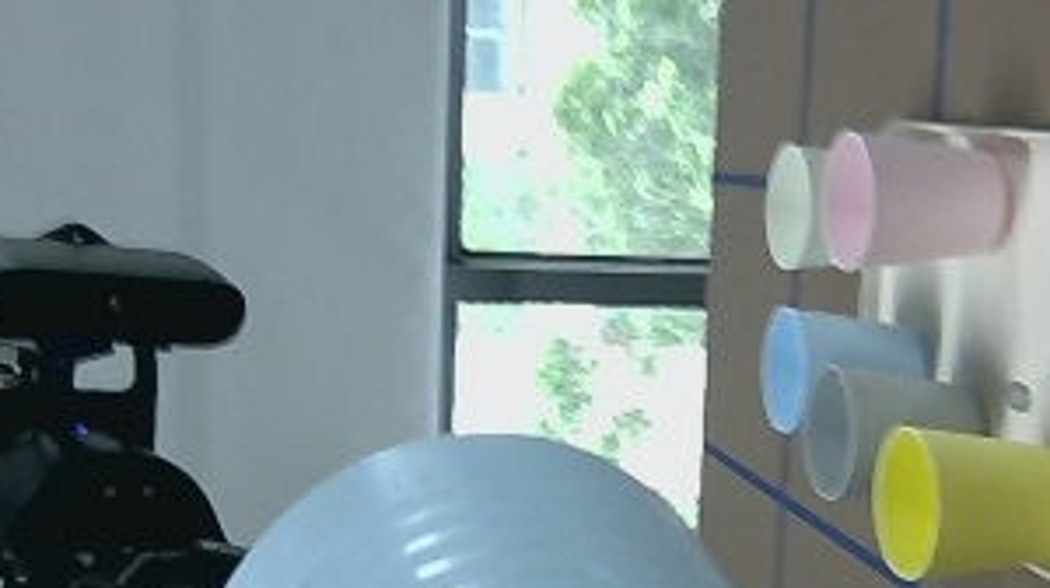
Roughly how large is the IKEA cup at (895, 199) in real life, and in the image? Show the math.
Real span ≈ 9.9 cm
Endpoints: (824, 199), (1009, 199)
Apparent span = 1009 − 824 = 185 px
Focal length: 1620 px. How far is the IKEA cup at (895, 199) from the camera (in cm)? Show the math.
Depth = focal length × real span / apparent span = 1620 × 9.9 / 185 = 86.7 cm
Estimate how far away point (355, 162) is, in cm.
239.4
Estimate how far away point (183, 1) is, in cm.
231.8
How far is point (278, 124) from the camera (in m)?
2.368
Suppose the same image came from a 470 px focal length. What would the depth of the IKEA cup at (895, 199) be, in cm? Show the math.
Depth = focal length × real span / apparent span = 470 × 9.9 / 185 = 25.2 cm
